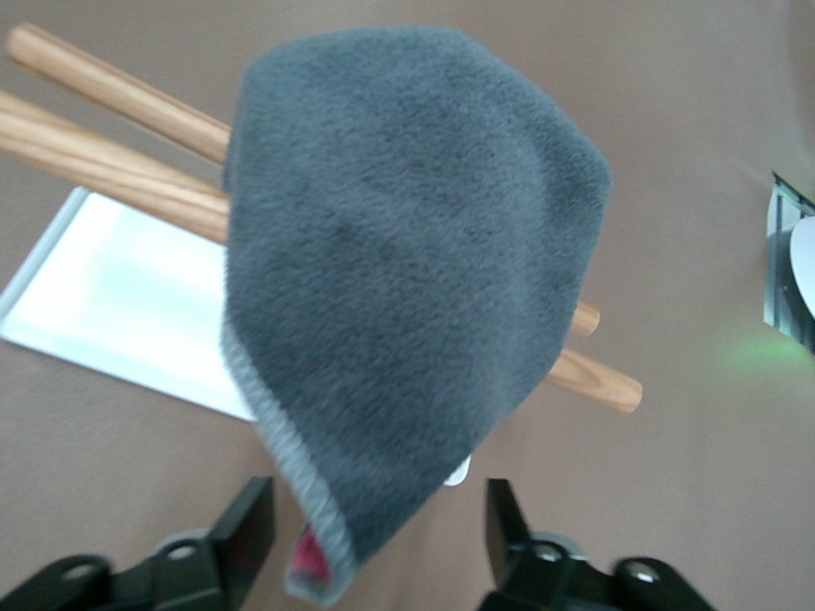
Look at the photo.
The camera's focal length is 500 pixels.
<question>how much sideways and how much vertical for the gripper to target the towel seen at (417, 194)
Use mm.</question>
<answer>right by 12 mm; up by 95 mm</answer>
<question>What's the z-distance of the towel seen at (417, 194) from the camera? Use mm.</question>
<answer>123 mm</answer>
